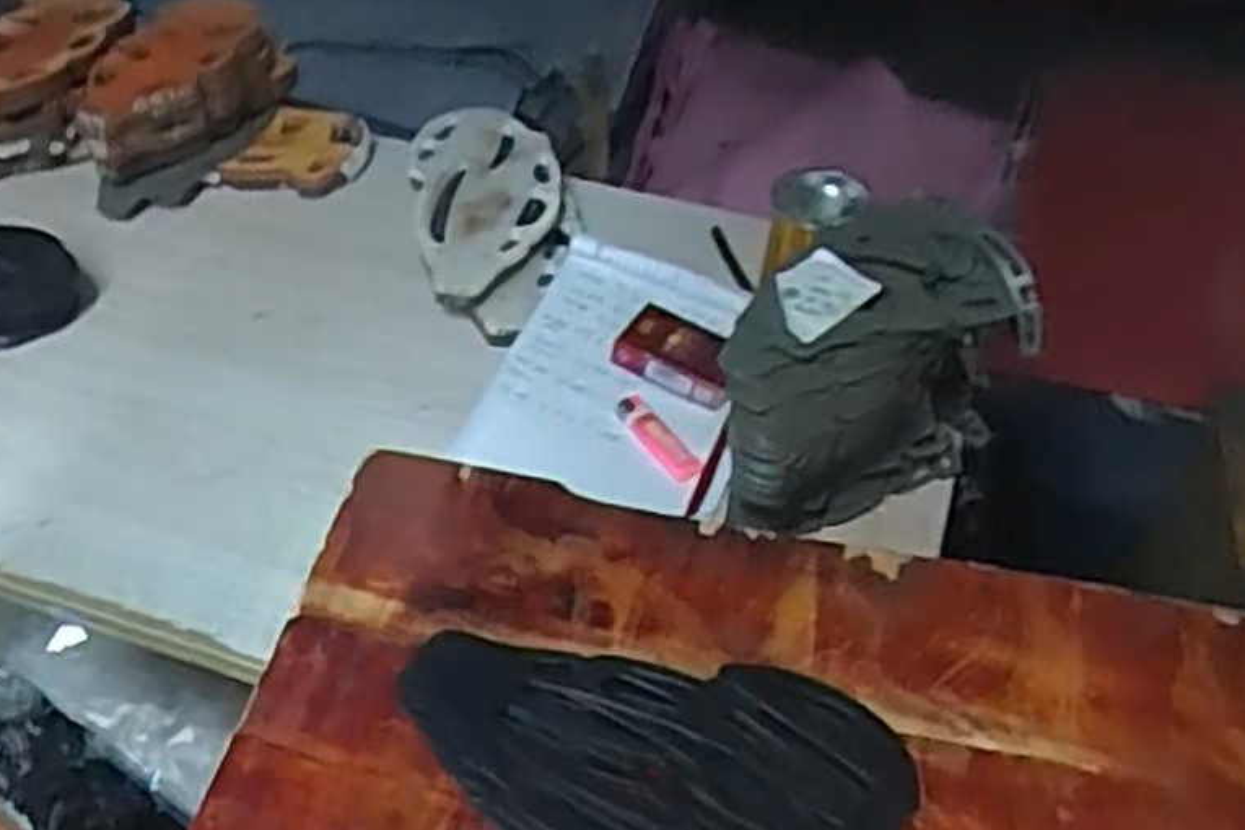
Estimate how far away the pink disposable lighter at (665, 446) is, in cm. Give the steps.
Edge pixels: (619, 401), (696, 480)
Physical size: about 7.8 cm
Size in the image = sqrt((696 - 619)^2 + (480 - 401)^2) = 110 px
Focal length: about 1240 px
Depth = focal length * physical size / size in the image = 1240 * 7.8 / 110 = 87.9 cm
